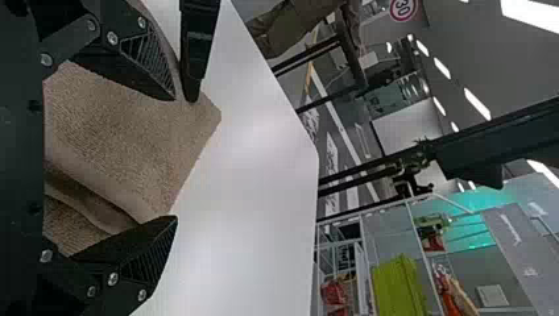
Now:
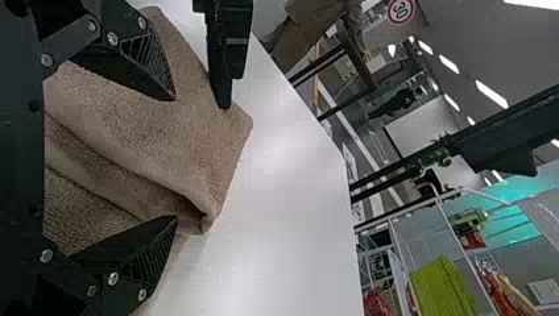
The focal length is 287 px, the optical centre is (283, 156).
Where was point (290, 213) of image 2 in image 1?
[249, 208]
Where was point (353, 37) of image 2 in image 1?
[350, 30]
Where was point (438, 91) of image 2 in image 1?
[428, 93]
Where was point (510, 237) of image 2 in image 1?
[468, 243]
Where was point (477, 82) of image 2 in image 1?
[466, 90]
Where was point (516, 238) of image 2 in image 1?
[473, 245]
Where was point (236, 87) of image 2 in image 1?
[209, 76]
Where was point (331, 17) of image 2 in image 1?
[331, 5]
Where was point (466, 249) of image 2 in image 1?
[425, 251]
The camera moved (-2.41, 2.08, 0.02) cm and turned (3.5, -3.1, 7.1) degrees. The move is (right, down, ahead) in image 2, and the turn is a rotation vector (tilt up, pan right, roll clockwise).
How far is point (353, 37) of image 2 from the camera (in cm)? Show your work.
Same point in image 1: (350, 30)
Lens distortion: small
Corrected for the turn = (350, 30) rotated by (-3.5, 3.1, -7.1) degrees = (350, 41)
Disparity in y = 41 - 37 = 4 px, too small to triangulate
Depth ≈ 176.1 cm
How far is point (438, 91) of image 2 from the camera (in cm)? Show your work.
Same point in image 1: (428, 93)
Lens distortion: small
Corrected for the turn = (428, 93) rotated by (-3.5, 3.1, -7.1) degrees = (438, 91)
Disparity in x = 438 - 438 = 0 px, too small to triangulate
Depth ≈ 821.4 cm
